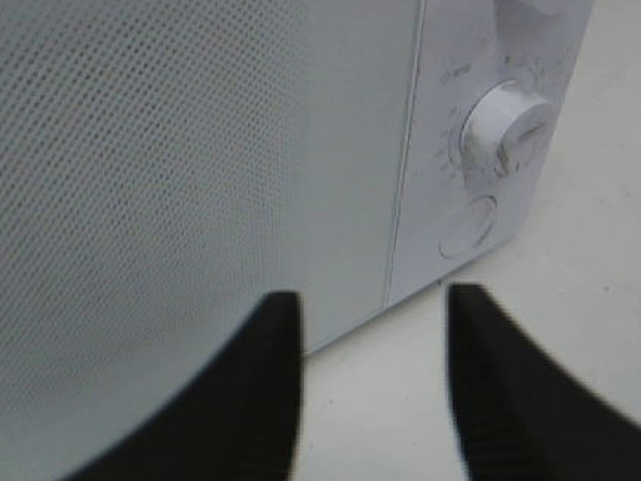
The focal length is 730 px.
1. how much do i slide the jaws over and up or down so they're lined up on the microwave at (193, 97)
To point right at the microwave, I need to shift 48 mm to the left and 28 mm up.
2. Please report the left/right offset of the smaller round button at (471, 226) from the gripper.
The left-right offset of the smaller round button at (471, 226) with respect to the end effector is 49 mm to the right.
